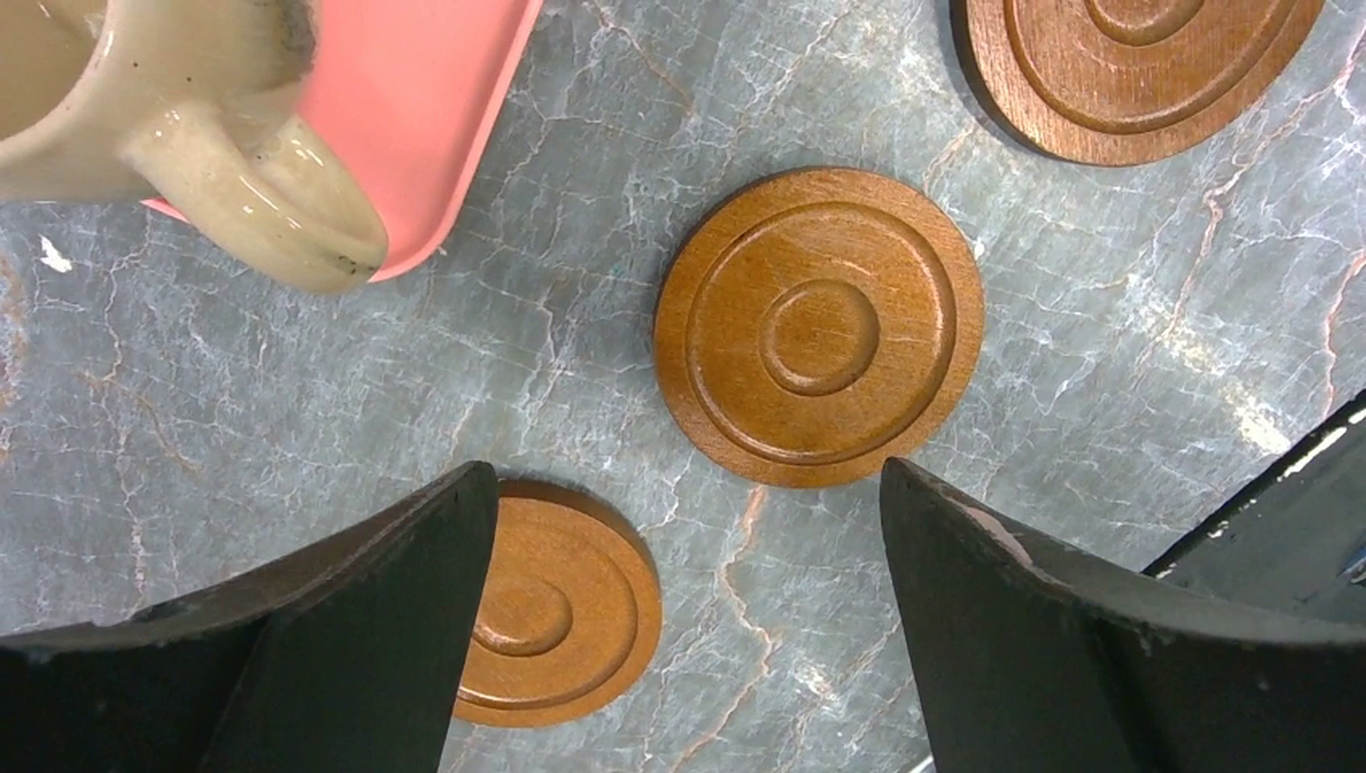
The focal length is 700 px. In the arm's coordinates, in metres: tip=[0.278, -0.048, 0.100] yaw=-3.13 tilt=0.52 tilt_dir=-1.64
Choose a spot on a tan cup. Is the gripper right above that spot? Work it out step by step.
Tan cup: pixel (149, 84)
Where the gripper would land: (675, 357)
Error right in the image ≈ -0.092 m
Error up in the image ≈ 0.078 m
Image right, in the arm's axes = (cos(yaw), sin(yaw)) = (cos(-3.13), sin(-3.13)) = (-1.000, -0.012)
Image up, in the arm's axes = (-sin(yaw), cos(yaw)) = (0.012, -1.000)
Move = error right * image right + error up * image up = -0.092 * (-1.000, -0.012) + 0.078 * (0.012, -1.000) = (0.093, -0.077) m
Target = tip + move = (0.278, -0.048) + (0.093, -0.077) = (0.371, -0.125) m
Length of the move = sqrt(0.093^2 + (-0.077)^2) = 0.121 m
Lined up (within 0.02 m)? 0.121 >= 0.02, so no
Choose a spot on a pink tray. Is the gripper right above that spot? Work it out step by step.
Pink tray: pixel (414, 65)
Where the gripper would land: (675, 357)
Error right in the image ≈ -0.072 m
Error up in the image ≈ 0.087 m
Image right, in the arm's axes = (cos(yaw), sin(yaw)) = (cos(-3.13), sin(-3.13)) = (-1.000, -0.012)
Image up, in the arm's axes = (-sin(yaw), cos(yaw)) = (0.012, -1.000)
Move = error right * image right + error up * image up = -0.072 * (-1.000, -0.012) + 0.087 * (0.012, -1.000) = (0.073, -0.086) m
Target = tip + move = (0.278, -0.048) + (0.073, -0.086) = (0.351, -0.134) m
Length of the move = sqrt(0.073^2 + (-0.086)^2) = 0.113 m
Lined up (within 0.02 m)? 0.113 >= 0.02, so no
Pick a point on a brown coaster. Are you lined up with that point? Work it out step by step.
Brown coaster: pixel (817, 321)
Where the gripper would land: (675, 357)
Error right in the image ≈ 0.047 m
Error up in the image ≈ 0.009 m
Image right, in the arm's axes = (cos(yaw), sin(yaw)) = (cos(-3.13), sin(-3.13)) = (-1.000, -0.012)
Image up, in the arm's axes = (-sin(yaw), cos(yaw)) = (0.012, -1.000)
Move = error right * image right + error up * image up = 0.047 * (-1.000, -0.012) + 0.009 * (0.012, -1.000) = (-0.047, -0.010) m
Target = tip + move = (0.278, -0.048) + (-0.047, -0.010) = (0.231, -0.058) m
Length of the move = sqrt((-0.047)^2 + (-0.010)^2) = 0.048 m
Lined up (within 0.02 m)? 0.048 >= 0.02, so no
